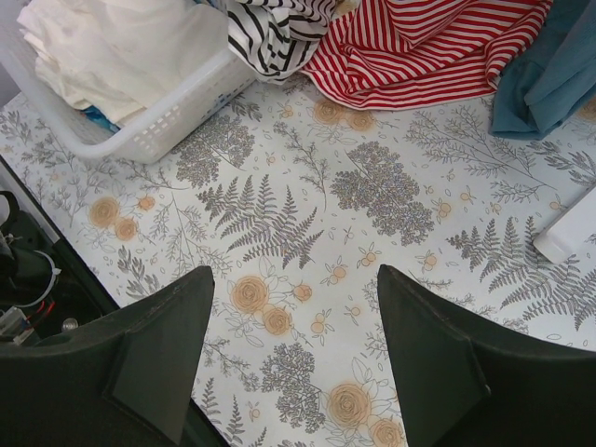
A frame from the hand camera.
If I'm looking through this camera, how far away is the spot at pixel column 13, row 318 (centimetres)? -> Looks like 40.0 cm.
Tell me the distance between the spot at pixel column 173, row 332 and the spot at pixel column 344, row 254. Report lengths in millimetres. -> Estimated: 299 mm.
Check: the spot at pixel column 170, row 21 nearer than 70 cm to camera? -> Yes.
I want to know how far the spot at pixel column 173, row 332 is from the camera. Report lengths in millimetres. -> The spot at pixel column 173, row 332 sits about 104 mm away.
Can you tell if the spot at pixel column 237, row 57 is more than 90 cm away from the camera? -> No.
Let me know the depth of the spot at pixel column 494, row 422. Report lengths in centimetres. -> Maybe 6.4 cm.
